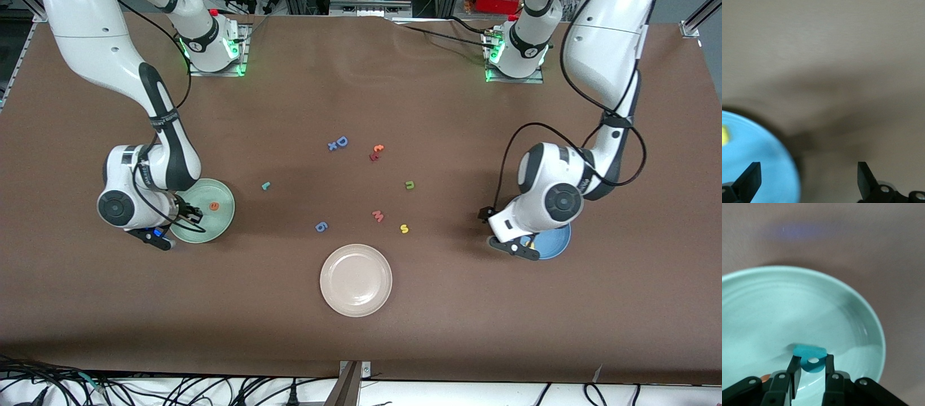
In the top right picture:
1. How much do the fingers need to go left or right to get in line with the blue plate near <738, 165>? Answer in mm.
Left: 95 mm
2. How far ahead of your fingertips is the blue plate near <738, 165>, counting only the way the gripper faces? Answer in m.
0.044 m
